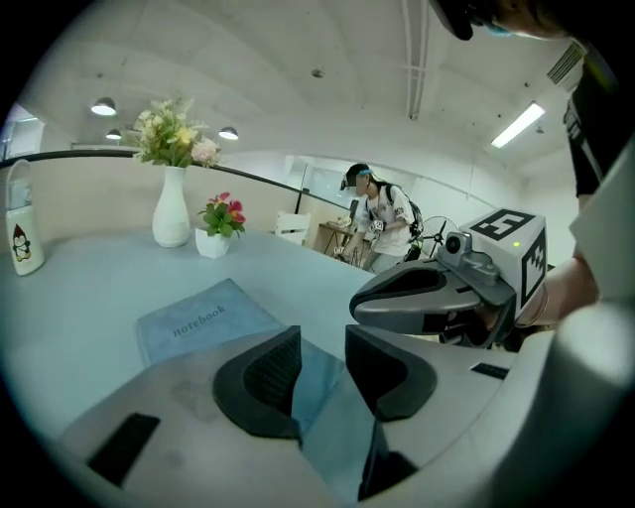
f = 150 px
Estimate the camera's range to pixel (x=415, y=142). Measure in feet.
=> Approx. 7.9 ft.
What's the camera's distance to the small flowerpot at (x=211, y=241)? Measure in feet.
=> Approx. 1.0 ft.
camera to the chair at (x=291, y=227) distance pls
Measure in feet.
=> Approx. 3.1 ft.
How far is pixel (x=186, y=216) from the small flowerpot at (x=211, y=241)? Measure in feet.
=> Approx. 0.4 ft.
If I'm looking through this camera, how far away is pixel (x=339, y=114)? Measure in feet.
=> Approx. 9.2 ft.
Which is farther from the spot the photo was taken from, pixel (x=266, y=210) or pixel (x=412, y=159)?
=> Pixel (x=412, y=159).
Work out whether pixel (x=186, y=216) or pixel (x=429, y=230) is the more distant one.
=> Pixel (x=429, y=230).
Please give distance of the chair at (x=291, y=227) from pixel (x=266, y=210). Measure in feet.
=> Approx. 0.6 ft.
